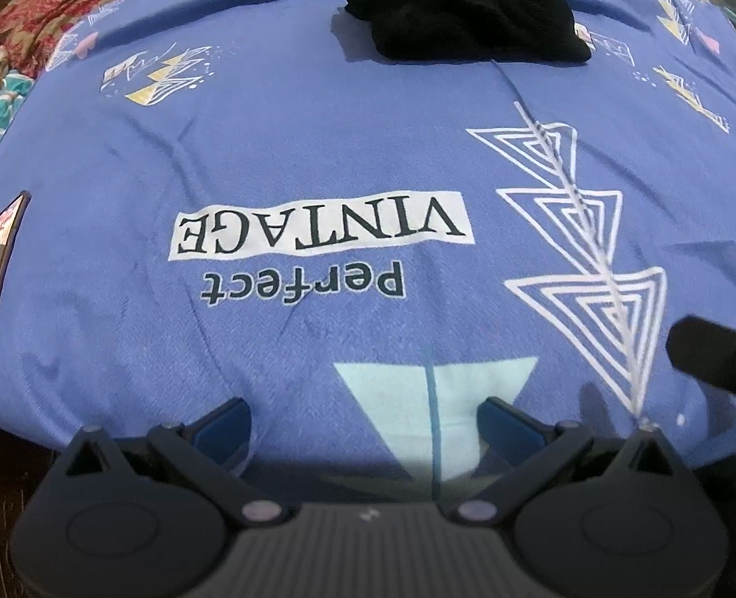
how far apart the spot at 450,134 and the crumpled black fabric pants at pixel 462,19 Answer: 13.4 centimetres
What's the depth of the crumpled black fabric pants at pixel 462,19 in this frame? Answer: 23.1 centimetres
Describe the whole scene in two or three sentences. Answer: A two-jawed gripper is held over a blue-purple printed cloth with white triangle designs and the words "Perfect VINTAGE", which appear upside down. A bunched black cloth lies at the far side. Some red patterned material and a bit of teal and white fabric show at the upper left.
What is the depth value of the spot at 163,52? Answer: 32.6 centimetres
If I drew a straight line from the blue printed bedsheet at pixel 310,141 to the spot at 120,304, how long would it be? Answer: 14.9 centimetres
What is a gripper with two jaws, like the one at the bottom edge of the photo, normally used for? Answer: It is used for grasping, holding and moving objects.
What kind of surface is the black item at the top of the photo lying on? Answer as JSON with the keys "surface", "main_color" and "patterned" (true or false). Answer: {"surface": "fabric sheet", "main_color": "blue-purple", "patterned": true}
